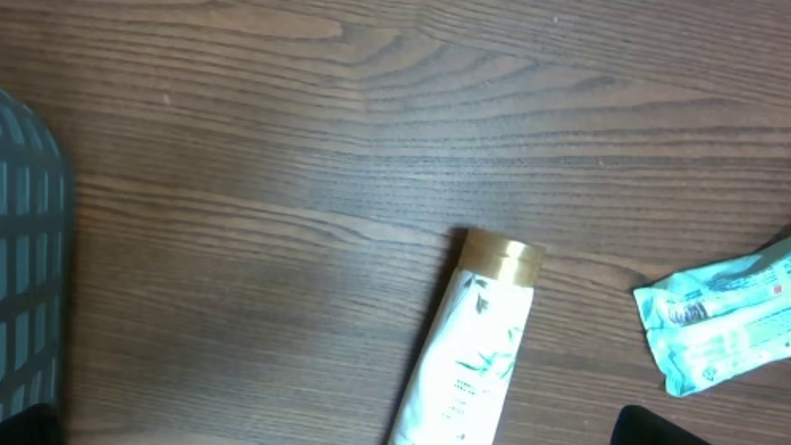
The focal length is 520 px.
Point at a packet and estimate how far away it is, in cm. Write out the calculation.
Position in the image: (737, 313)
Edges: (728, 260), (765, 362)
Apparent size = sqrt((765 - 728)^2 + (362 - 260)^2) = 109 px
Physical size: about 7.9 cm
Depth = focal length * physical size / apparent size = 520 * 7.9 / 109 = 37.7 cm
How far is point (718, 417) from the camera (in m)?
0.366
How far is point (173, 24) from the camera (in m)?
0.325
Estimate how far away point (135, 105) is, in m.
0.328
